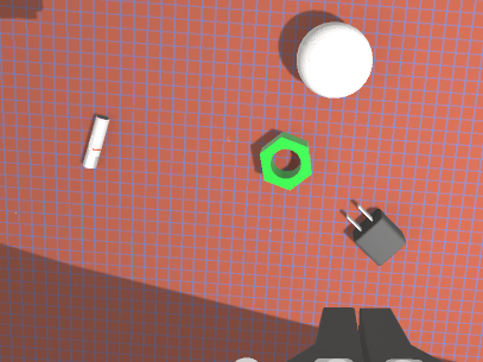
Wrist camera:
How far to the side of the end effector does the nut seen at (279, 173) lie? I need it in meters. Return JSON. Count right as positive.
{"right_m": -0.033}
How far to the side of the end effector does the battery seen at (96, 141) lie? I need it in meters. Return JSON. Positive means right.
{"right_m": -0.181}
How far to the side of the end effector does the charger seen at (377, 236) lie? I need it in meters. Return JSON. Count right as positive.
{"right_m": 0.046}
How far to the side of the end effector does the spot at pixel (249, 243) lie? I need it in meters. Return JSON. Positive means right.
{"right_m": -0.060}
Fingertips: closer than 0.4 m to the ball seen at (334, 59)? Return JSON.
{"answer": true}
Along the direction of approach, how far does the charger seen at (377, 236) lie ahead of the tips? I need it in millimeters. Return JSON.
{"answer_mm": 276}
